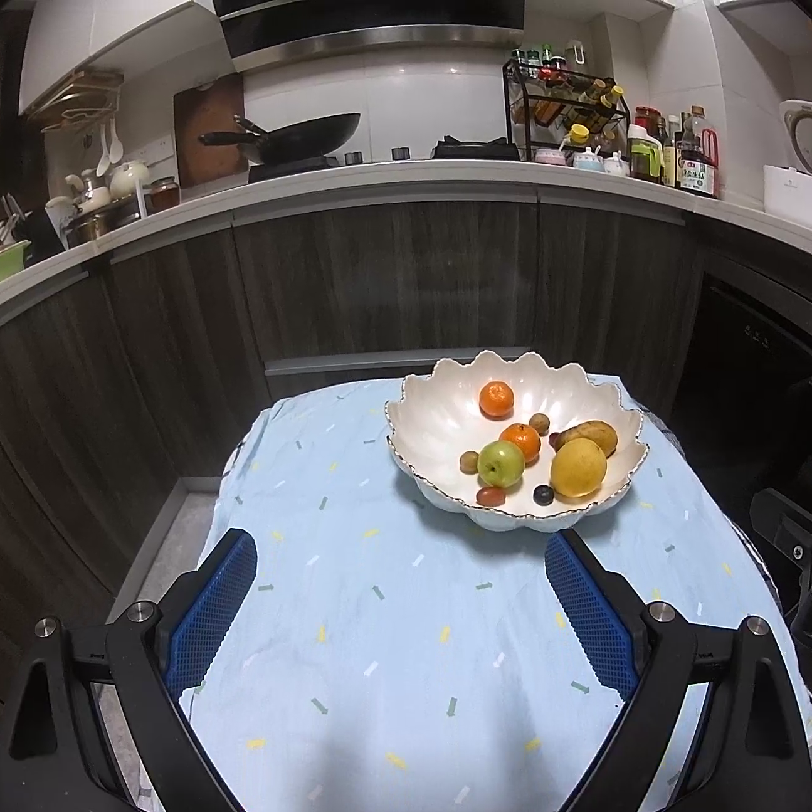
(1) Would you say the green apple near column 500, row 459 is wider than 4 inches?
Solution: nope
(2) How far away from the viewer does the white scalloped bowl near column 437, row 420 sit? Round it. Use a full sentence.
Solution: In camera coordinates, the white scalloped bowl near column 437, row 420 has a depth of 19 inches.
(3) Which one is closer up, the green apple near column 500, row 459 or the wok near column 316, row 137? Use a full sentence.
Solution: The green apple near column 500, row 459 and the wok near column 316, row 137 differ in depth, and the closer of them is the green apple.
